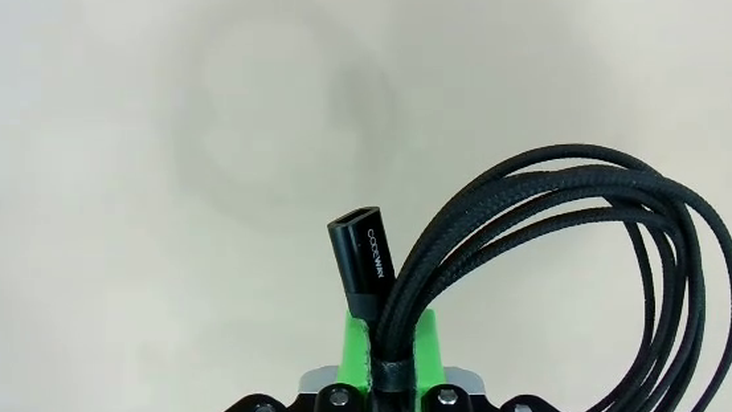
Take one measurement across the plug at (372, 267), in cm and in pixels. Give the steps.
Actual size ≈ 1.6 cm
Opposite edges: (340, 276), (391, 263)
Size in pixels = √((391 - 340)² + (276 - 263)²) = 53 px
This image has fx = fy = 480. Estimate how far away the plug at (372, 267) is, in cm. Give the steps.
Distance from the camera = focal length × actual size / size in pixels = 480 × 1.6 / 53 = 14.5 cm
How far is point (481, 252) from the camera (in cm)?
13.9
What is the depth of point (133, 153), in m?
0.281
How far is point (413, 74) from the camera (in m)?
0.291
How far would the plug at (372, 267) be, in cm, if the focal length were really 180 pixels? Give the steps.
Distance from the camera = focal length × actual size / size in pixels = 180 × 1.6 / 53 = 5.4 cm
